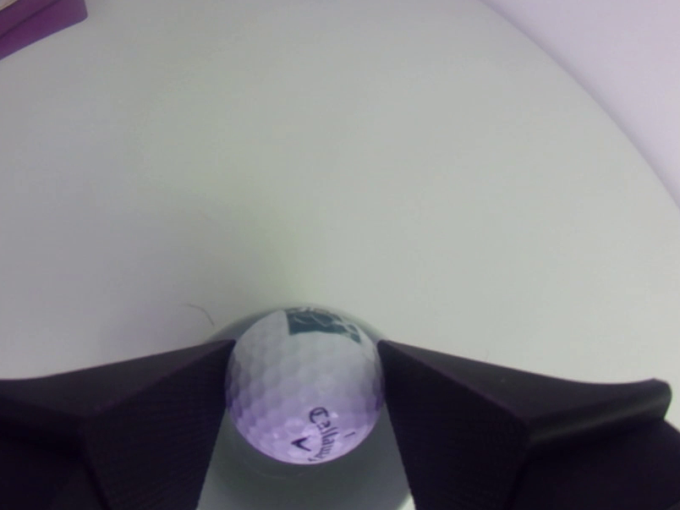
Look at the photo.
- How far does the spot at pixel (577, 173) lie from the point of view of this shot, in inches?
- 13.3 inches
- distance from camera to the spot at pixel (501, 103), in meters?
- 0.360 meters
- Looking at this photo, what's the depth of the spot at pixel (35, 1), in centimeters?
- 33.8 centimeters
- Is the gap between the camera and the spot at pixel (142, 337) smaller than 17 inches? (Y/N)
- Y
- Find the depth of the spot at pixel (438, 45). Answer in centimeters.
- 39.0 centimeters
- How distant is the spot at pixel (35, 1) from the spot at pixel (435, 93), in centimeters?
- 57.8 centimeters
